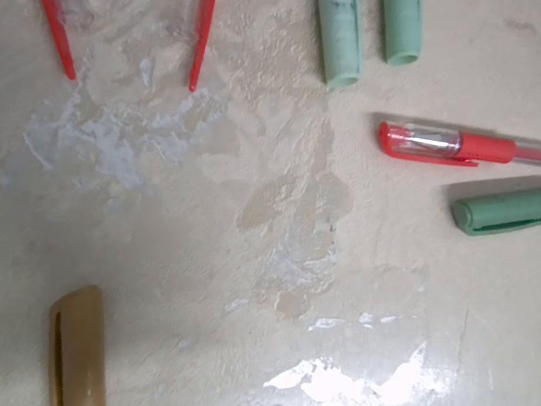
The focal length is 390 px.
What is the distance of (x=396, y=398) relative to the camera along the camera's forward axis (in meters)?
0.167

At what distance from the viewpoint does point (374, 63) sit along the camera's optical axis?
0.169 m

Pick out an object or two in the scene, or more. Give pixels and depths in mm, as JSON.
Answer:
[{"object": "beige table", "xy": [536, 394], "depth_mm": 188}]

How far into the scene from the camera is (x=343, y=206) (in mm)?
164

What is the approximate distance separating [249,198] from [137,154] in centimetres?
4.3

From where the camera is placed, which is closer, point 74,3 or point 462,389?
point 74,3

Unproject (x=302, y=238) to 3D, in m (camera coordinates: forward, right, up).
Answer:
(0.159, 0.013, -0.014)

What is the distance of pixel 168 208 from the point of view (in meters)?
0.147

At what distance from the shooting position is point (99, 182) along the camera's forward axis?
0.465ft

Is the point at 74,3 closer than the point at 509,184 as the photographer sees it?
Yes

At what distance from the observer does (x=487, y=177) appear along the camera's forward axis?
0.599 feet

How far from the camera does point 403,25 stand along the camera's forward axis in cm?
16.1

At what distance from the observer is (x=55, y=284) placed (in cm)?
13.7

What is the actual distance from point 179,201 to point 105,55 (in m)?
0.052

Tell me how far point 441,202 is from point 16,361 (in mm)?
178

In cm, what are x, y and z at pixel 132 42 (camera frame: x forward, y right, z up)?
(14.6, -4.8, 5.1)

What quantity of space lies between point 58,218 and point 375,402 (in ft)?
0.474
